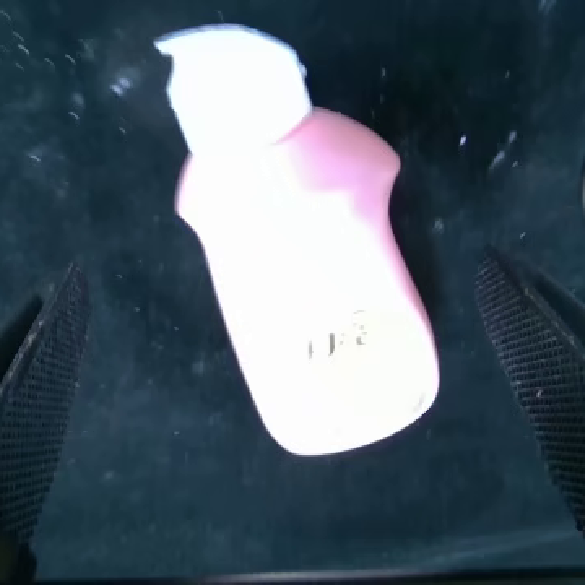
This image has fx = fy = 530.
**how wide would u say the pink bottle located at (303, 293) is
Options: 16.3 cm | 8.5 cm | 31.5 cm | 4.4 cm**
4.4 cm

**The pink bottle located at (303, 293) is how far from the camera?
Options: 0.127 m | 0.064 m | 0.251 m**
0.127 m

